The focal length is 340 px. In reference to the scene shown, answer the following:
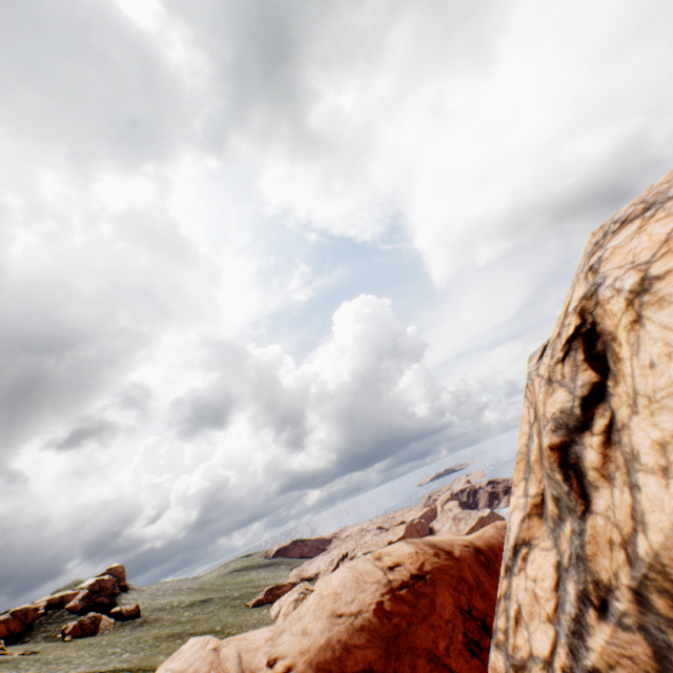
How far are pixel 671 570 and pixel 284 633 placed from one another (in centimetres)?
1346

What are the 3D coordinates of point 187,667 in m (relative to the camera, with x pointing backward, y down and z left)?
(-12.82, 12.60, 5.67)

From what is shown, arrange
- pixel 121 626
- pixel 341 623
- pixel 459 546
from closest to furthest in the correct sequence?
pixel 341 623
pixel 459 546
pixel 121 626

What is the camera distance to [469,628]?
1139cm

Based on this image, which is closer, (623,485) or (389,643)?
(623,485)

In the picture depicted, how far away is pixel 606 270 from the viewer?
680 cm

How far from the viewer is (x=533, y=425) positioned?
28.6 ft

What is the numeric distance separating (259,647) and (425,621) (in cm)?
682

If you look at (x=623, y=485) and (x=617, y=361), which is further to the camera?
(x=617, y=361)

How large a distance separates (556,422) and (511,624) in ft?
14.4

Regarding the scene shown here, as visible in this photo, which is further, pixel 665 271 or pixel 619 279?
pixel 619 279

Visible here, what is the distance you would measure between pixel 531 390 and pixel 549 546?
3.64m

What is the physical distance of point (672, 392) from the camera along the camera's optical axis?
4.96 metres

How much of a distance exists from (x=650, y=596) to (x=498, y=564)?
11190mm

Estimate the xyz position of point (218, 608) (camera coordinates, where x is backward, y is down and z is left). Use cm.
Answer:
(-7556, 6104, 2656)

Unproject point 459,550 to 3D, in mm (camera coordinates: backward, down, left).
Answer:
(-14031, 8923, -5108)

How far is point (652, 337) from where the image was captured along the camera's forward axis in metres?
5.39

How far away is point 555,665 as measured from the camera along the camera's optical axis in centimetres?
586

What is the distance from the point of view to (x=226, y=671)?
12.4m

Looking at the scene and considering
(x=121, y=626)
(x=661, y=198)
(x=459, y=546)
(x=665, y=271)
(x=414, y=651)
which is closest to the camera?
(x=665, y=271)

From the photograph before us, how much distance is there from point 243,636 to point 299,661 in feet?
16.8

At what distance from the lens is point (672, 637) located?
14.8ft

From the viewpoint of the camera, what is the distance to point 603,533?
569 centimetres
